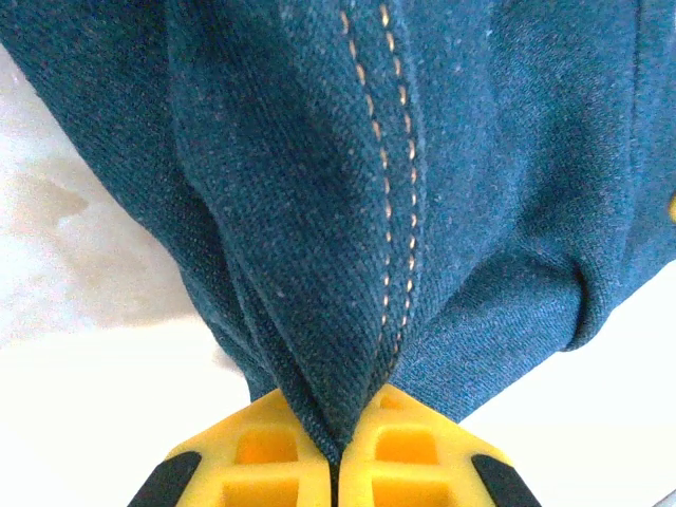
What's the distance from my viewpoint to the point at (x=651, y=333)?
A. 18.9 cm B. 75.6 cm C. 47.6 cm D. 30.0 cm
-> D. 30.0 cm
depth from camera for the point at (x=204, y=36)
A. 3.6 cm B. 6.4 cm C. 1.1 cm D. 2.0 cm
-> B. 6.4 cm
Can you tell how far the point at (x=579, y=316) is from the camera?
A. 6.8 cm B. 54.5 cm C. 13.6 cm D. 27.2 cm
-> C. 13.6 cm
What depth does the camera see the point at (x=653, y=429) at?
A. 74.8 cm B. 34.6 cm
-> B. 34.6 cm
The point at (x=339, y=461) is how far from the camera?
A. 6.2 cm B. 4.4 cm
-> A. 6.2 cm
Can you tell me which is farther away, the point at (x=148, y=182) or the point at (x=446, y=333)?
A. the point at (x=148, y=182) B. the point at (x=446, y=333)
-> B. the point at (x=446, y=333)
